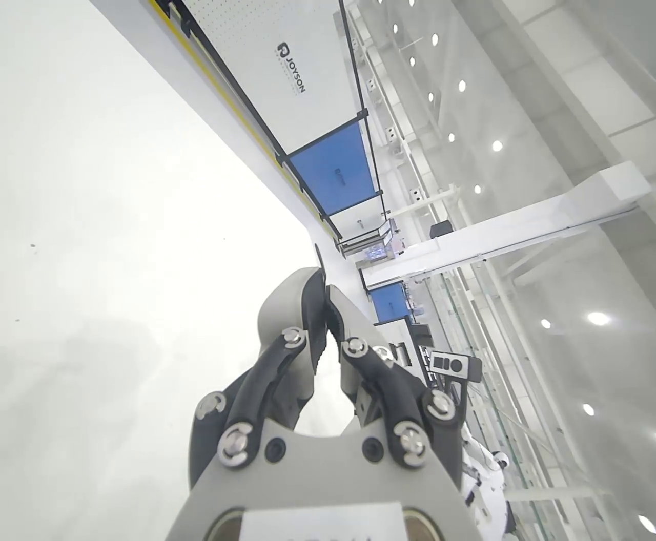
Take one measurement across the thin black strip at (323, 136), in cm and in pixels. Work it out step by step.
Real size ≈ 92.5 cm
Endpoints: (284, 160), (367, 111)
Size in the image = √((367 − 284)² + (160 − 111)²) = 96 px
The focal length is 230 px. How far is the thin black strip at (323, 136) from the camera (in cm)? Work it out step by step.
Depth = focal length × real size / size in the image = 230 × 92.5 / 96 = 221.6 cm
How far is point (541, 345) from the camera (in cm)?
389.5
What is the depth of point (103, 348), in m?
0.169
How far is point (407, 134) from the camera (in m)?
5.081
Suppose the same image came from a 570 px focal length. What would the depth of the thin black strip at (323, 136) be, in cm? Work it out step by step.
Depth = focal length × real size / size in the image = 570 × 92.5 / 96 = 549.2 cm
